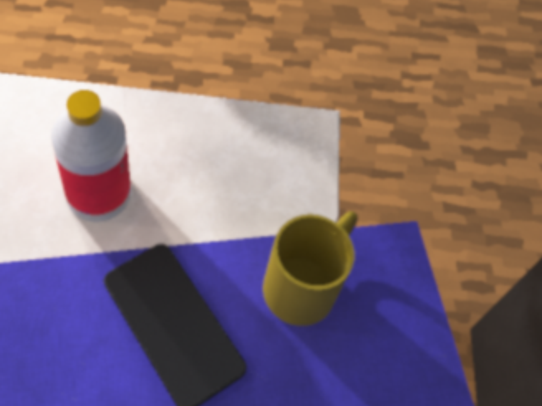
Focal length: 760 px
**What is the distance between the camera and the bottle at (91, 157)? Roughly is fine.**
65 cm from the camera.

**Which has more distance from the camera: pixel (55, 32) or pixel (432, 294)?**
I'd go with pixel (55, 32).

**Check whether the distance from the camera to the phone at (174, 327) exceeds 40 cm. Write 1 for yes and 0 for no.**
1

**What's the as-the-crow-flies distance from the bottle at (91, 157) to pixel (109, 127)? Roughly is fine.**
Roughly 3 cm.

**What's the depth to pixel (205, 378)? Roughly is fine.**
The camera is 69 cm from pixel (205, 378).

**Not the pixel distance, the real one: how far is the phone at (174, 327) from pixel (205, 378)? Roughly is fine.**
Close to 5 cm.

